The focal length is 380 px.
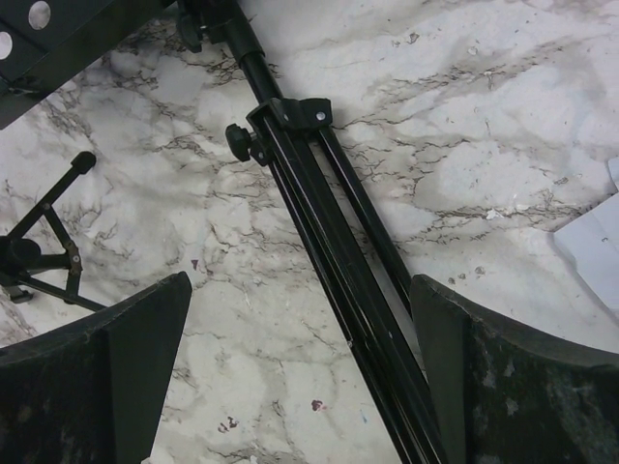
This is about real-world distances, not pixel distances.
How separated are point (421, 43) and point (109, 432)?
27.7 cm

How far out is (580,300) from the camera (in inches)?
8.93

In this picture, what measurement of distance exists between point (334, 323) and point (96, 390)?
20.8 cm

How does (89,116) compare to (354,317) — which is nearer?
(354,317)

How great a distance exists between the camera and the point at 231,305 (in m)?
0.31

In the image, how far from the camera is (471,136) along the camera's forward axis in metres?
0.25

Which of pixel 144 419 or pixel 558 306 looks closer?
pixel 144 419

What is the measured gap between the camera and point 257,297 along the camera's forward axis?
0.30 metres

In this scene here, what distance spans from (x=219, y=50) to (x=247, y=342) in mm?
245

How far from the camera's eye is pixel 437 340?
0.12 m

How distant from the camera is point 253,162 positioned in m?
0.31

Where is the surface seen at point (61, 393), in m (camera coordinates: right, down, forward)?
(-0.050, 0.032, 0.075)

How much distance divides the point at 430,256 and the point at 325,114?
4.79 inches

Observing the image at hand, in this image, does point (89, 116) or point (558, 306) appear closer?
point (558, 306)

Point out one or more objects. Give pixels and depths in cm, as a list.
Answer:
- mic stand (48,242): 39.1 cm

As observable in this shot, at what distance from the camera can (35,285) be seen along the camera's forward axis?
0.30 meters

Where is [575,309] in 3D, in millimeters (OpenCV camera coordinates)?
(160, 46, 228)

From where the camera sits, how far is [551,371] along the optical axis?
0.06 m
